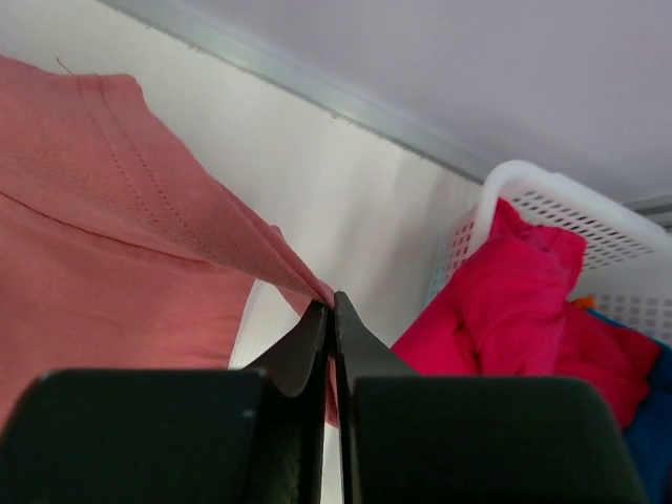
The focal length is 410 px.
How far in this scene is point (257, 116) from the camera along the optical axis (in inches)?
13.68

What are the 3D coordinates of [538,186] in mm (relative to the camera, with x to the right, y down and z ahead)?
(158, -51, 322)

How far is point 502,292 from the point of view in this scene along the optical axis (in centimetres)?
23.8

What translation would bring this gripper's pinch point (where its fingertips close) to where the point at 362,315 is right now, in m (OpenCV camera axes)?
(0.025, 0.038, 0.215)

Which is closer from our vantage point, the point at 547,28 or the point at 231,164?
the point at 547,28

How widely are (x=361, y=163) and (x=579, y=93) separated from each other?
18.0 cm

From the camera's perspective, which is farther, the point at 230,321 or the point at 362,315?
the point at 362,315

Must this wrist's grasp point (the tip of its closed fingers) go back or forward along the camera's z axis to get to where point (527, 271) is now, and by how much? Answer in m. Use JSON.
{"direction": "forward", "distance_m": 0.096}

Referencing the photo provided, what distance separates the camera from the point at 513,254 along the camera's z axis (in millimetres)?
244

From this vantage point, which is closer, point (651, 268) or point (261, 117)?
point (261, 117)

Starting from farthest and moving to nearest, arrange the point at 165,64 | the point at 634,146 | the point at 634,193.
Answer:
the point at 634,193 > the point at 634,146 > the point at 165,64

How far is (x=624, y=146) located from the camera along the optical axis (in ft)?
1.168

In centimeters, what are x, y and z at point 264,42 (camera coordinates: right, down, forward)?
(-6.3, -18.0, 35.1)

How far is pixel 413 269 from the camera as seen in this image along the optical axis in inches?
15.22

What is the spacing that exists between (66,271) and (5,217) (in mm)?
49

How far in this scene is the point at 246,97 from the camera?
0.345 meters

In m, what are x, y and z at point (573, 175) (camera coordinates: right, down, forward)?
(0.247, -0.079, 0.427)

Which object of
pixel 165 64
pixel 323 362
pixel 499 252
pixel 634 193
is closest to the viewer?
pixel 323 362

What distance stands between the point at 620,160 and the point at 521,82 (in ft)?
0.467

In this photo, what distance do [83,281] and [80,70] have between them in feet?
0.517

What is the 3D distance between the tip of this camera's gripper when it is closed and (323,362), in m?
0.064

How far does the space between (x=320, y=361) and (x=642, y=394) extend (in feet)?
1.177

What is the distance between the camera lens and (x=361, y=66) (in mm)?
350

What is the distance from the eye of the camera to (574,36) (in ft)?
0.860

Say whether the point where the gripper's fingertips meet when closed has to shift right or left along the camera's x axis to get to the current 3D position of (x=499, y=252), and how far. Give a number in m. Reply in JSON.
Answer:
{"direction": "right", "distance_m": 0.099}

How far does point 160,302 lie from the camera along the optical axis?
290mm

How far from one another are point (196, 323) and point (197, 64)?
0.685 feet
